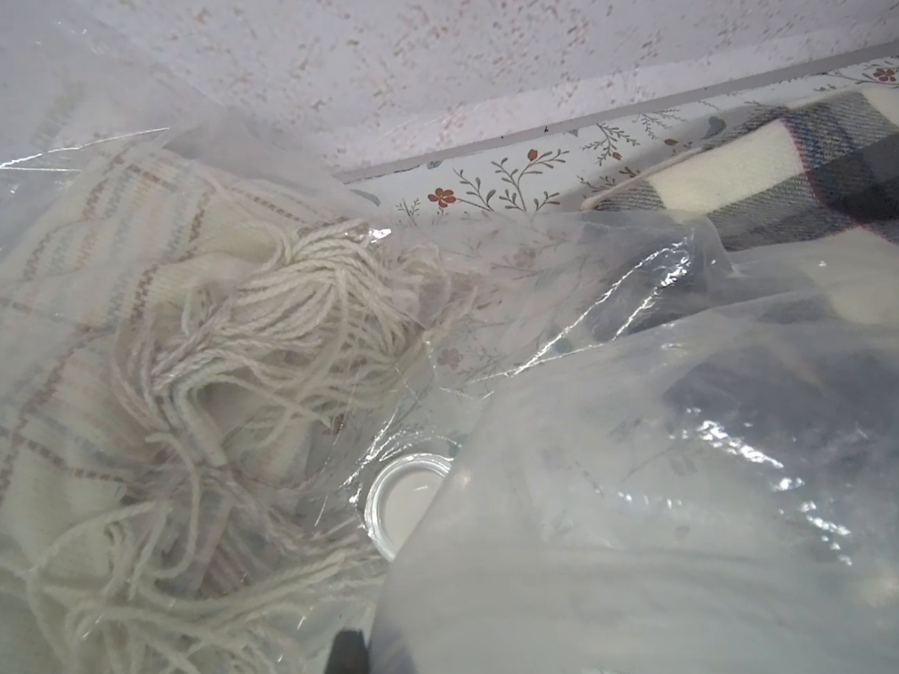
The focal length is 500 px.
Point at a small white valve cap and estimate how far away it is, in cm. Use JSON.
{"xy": [405, 503], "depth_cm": 26.4}
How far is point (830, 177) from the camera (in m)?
0.29
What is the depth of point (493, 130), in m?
0.39
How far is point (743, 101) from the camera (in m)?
0.39
